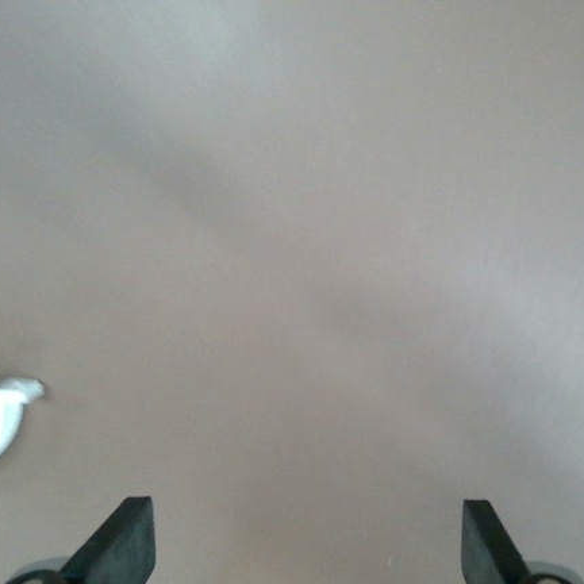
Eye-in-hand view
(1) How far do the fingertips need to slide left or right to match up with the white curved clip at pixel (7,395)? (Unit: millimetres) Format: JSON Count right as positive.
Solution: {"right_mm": -238}
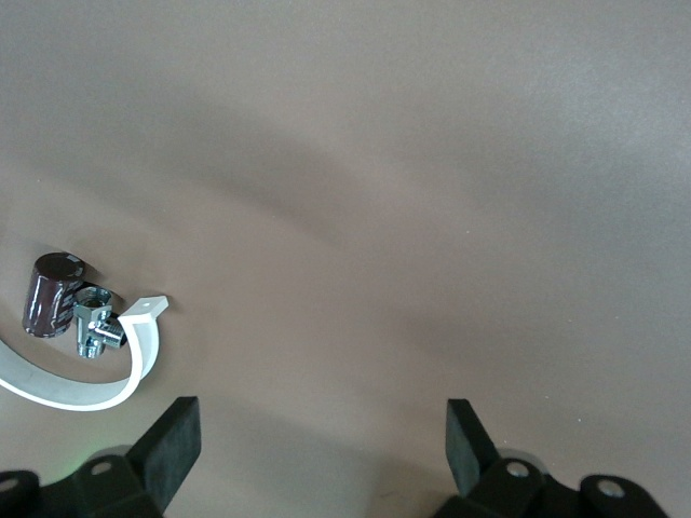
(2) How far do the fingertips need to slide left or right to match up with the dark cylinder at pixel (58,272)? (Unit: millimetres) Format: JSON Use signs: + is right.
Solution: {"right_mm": -188}
